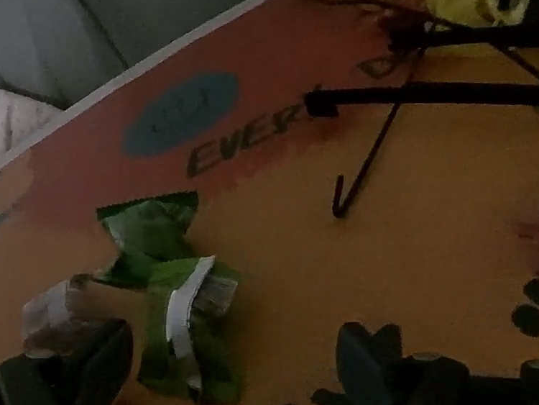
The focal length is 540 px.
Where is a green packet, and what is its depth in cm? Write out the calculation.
Pixel: (185, 361)
Endpoints: (187, 397), (204, 257)
Size in the image = √((204 - 187)² + (397 - 257)²) = 141 px
Physical size ≈ 5.4 cm
Distance = focal length × physical size / size in the image = 540 × 5.4 / 141 = 20.7 cm
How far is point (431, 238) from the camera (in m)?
0.198
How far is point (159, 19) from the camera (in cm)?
180.3
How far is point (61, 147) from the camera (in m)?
0.428
